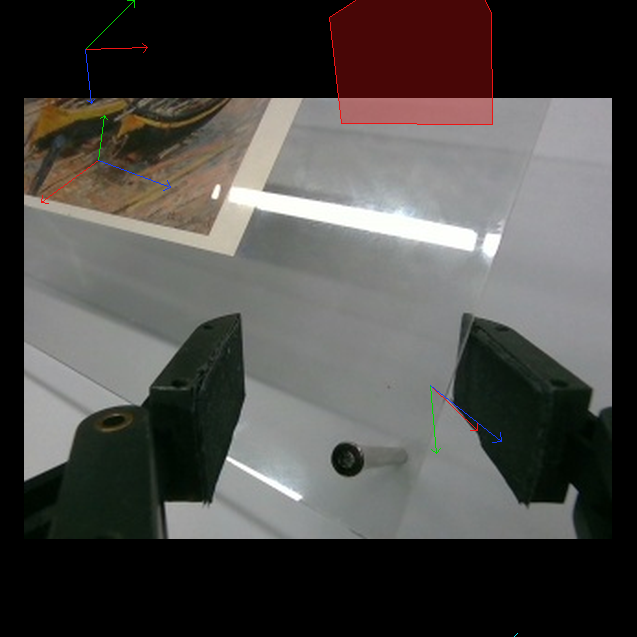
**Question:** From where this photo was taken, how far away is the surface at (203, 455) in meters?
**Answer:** Its depth is about 0.073 metres.

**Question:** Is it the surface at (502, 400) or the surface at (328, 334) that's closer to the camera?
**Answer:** The surface at (502, 400) is closest.

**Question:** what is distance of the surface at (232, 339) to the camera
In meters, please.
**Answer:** Somewhere near 0.094 metres.

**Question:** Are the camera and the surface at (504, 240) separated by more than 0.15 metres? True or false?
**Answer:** True

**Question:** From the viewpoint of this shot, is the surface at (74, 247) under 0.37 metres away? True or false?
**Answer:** True

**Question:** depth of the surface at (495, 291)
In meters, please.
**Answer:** It's roughly 0.182 metres from the lens.

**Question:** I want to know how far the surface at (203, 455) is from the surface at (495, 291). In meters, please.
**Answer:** Approximately 0.154 metres.

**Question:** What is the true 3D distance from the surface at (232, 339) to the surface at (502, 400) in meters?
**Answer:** It comes to 0.061 metres.

